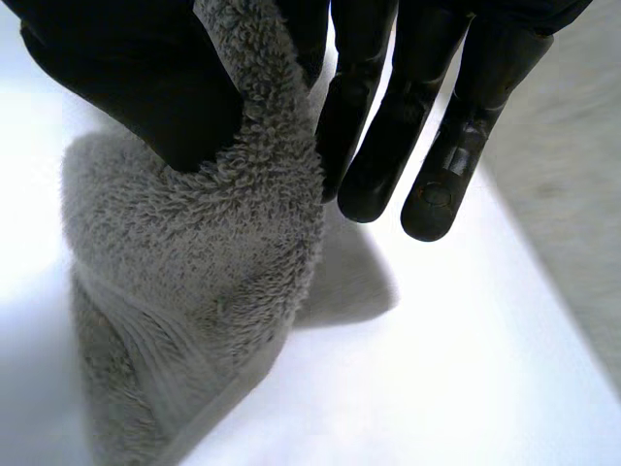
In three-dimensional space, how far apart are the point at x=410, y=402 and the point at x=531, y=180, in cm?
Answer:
The distance of the point at x=410, y=402 from the point at x=531, y=180 is about 49.5 cm.
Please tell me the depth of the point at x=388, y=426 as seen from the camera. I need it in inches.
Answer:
The z-distance from the camera to the point at x=388, y=426 is 10.8 in.
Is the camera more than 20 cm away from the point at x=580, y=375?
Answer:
yes
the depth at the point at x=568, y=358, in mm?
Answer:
Seen from the camera, the point at x=568, y=358 lies at a depth of 506 mm.
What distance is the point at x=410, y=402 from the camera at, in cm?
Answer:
The estimated depth of the point at x=410, y=402 from the camera is 30.0 cm.
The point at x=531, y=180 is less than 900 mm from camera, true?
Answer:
yes
